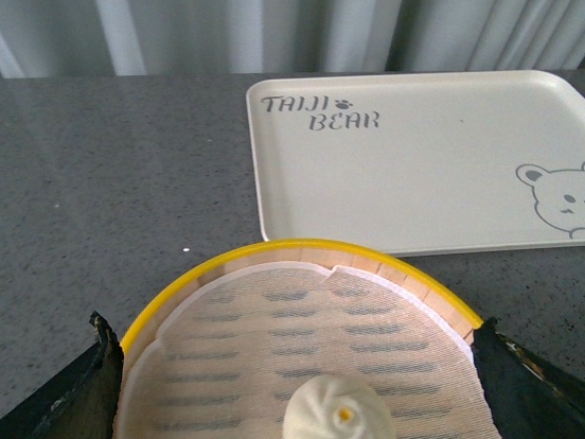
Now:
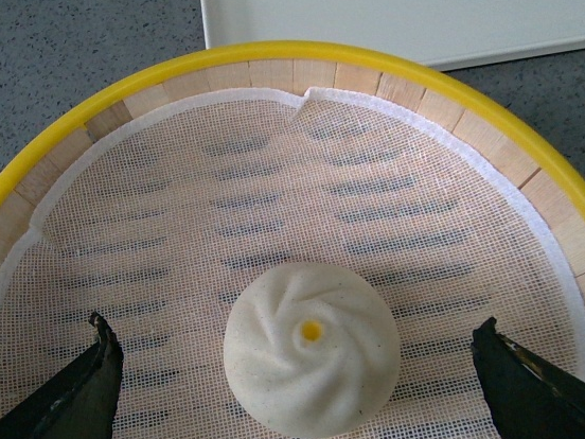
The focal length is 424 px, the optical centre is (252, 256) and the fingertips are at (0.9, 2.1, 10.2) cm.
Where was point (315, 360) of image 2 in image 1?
[347, 433]
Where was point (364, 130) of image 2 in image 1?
[368, 293]
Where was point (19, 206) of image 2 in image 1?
[153, 324]
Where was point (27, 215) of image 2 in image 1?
[154, 330]
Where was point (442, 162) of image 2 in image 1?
[417, 318]
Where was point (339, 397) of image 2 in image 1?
out of view
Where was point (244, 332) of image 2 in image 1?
[300, 415]
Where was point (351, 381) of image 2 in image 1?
out of view
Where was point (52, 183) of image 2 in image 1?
[172, 311]
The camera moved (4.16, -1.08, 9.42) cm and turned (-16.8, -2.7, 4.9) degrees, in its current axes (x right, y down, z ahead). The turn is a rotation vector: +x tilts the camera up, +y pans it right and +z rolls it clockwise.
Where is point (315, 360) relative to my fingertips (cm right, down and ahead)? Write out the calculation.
Same point in image 1: (347, 433)
Lens distortion: small
Without the rotation = (347, 433) rotated by (16.8, 2.7, -4.9) degrees = (370, 292)
Disparity in y = 292 - 360 = -68 px
Pixels from centre = 292 - 256 = 36 px
Depth = (focal length · move down - pixels from centre · move ahead) / disparity = (424 · (-1.08) - 36 · 9.42) / (-68) = (-457.92 - 339.12) / (-68) = -797.04 / (-68) = 11.7 cm
Right of the camera = (x - centre x) · depth / focal length = (315 - 252) · 11.7 / 424 = 1.7 cm
Down from the camera = (y - centre y) · depth / focal length = (360 - 256) · 11.7 / 424 = 2.9 cm
Offset = (right, down, depth) - fingertips = (1.7, 2.9, 11.7) - (0.9, 2.1, 10.2) = (0.8, 0.8, 1.5) cm
Between the fingers? maybe
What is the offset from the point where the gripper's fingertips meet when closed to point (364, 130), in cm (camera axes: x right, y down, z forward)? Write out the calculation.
Same point in image 1: (368, 293)
Lens distortion: small
Without the rotation = (368, 293) rotated by (16.8, 2.7, -4.9) degrees = (390, 156)
Disparity in x = 390 - 364 = 26 px
Pixels from centre = 390 - 252 = 138 px
Depth = (focal length · move right - pixels from centre · move ahead) / disparity = (424 · 4.16 - 138 · 9.42) / 26 = (1763.84 - 1299.96) / 26 = 463.88 / 26 = 17.8 cm
Right of the camera = (x - centre x) · depth / focal length = (364 - 252) · 17.8 / 424 = 4.7 cm
Down from the camera = (y - centre y) · depth / focal length = (130 - 256) · 17.8 / 424 = -5.3 cm
Offset = (right, down, depth) - fingertips = (4.7, -5.3, 17.8) - (0.9, 2.1, 10.2) = (3.8, -7.4, 7.6) cm
Between the fingers? no
